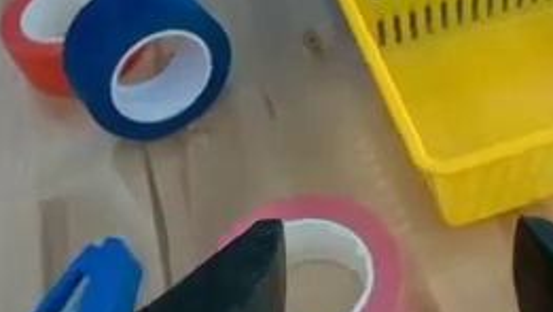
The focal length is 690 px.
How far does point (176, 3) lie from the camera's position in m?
0.265

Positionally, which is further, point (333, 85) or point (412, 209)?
point (333, 85)

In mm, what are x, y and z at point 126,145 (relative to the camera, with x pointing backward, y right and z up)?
(-298, -62, 5)

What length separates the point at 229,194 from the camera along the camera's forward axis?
0.272m

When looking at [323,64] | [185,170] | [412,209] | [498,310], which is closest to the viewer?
[498,310]

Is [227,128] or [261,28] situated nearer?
[227,128]

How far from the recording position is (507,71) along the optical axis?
28.2 cm

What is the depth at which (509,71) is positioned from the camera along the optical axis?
0.923 feet

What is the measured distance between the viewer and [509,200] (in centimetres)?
22.8

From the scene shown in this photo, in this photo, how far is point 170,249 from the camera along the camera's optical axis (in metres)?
0.262

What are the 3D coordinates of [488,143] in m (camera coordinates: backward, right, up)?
(-0.261, 0.082, 0.005)

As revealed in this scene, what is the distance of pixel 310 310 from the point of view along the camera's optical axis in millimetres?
236

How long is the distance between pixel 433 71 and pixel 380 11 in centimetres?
3.5

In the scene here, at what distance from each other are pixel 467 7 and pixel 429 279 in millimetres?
121

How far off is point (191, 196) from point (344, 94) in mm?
77

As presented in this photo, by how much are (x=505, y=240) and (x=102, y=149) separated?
0.168 meters

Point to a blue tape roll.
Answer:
(147, 58)

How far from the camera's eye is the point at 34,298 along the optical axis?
0.260 m
